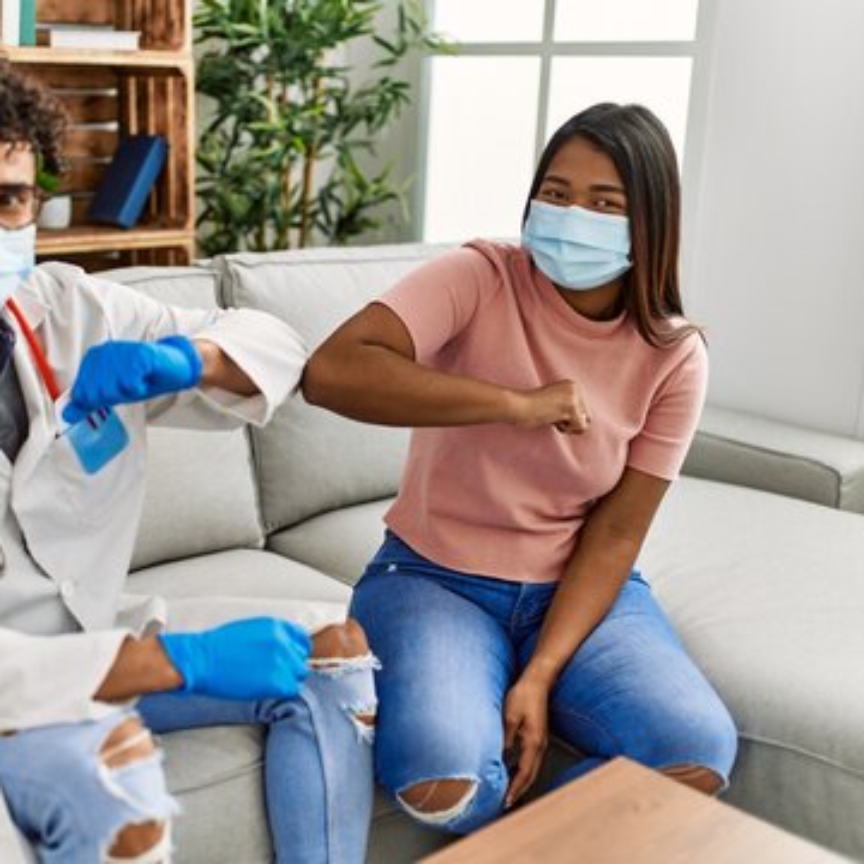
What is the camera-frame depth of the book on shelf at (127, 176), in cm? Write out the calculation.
Opposite edges: (149, 134), (107, 226)
Physical size parallel to the image plane ~ 22.7 cm
Size in pixels = sqrt((149 - 107)**2 + (226 - 134)**2) = 101 px
Focal length ~ 1310 px
Depth = focal length * physical size / size in pixels = 1310 * 22.7 / 101 = 294.4 cm
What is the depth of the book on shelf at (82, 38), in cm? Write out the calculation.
Opposite edges: (37, 35), (140, 40)
Physical size parallel to the image plane ~ 21.9 cm
Size in pixels = sqrt((140 - 37)**2 + (40 - 35)**2) = 103 px
Depth = focal length * physical size / size in pixels = 1310 * 21.9 / 103 = 278.5 cm
